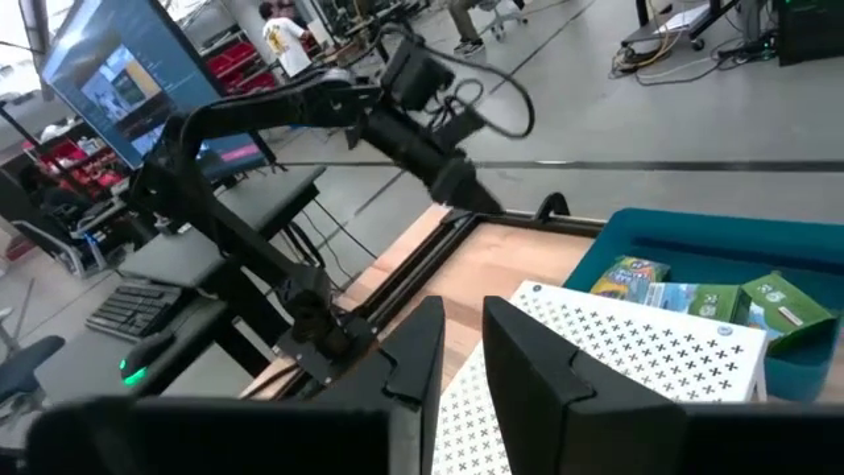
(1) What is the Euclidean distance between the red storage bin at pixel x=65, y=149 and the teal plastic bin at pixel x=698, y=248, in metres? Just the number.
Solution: 5.293
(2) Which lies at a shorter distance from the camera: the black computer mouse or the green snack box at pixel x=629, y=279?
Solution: green snack box
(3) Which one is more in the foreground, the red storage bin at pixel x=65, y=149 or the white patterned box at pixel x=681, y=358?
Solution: white patterned box
